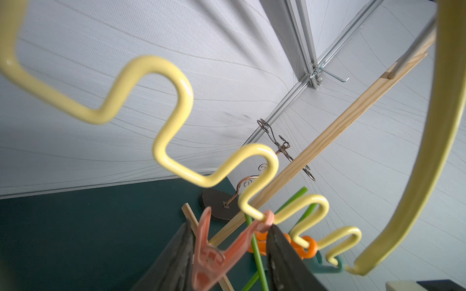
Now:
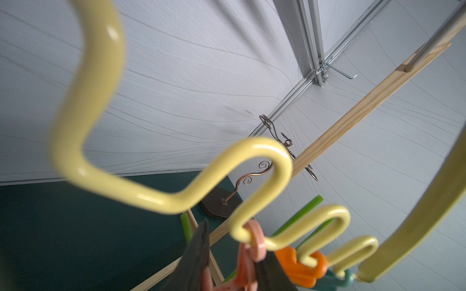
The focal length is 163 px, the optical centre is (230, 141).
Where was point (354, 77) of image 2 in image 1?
[346, 80]
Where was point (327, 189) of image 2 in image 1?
[326, 189]
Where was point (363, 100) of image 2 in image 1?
[353, 104]
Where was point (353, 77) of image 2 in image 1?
[345, 80]
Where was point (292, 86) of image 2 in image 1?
[287, 90]
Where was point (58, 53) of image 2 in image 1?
[68, 72]
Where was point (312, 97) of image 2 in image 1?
[308, 100]
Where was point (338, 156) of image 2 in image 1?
[335, 156]
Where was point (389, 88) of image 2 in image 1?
[376, 93]
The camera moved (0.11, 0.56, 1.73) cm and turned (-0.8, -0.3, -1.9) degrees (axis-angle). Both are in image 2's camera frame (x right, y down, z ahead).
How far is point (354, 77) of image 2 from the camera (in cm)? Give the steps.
Match in image 1: (346, 80)
Lens distortion: small
Without the rotation = (346, 80) rotated by (0.8, 0.3, 1.9) degrees = (350, 81)
Parallax in x = 350 - 354 = -4 px, too small to triangulate
Estimated depth: about 60.0 cm
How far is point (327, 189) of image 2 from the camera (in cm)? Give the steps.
Match in image 1: (326, 189)
Lens distortion: small
Without the rotation = (326, 189) rotated by (0.8, 0.3, 1.9) degrees = (325, 190)
Parallax in x = 325 - 327 = -2 px, too small to triangulate
Estimated depth: about 61.5 cm
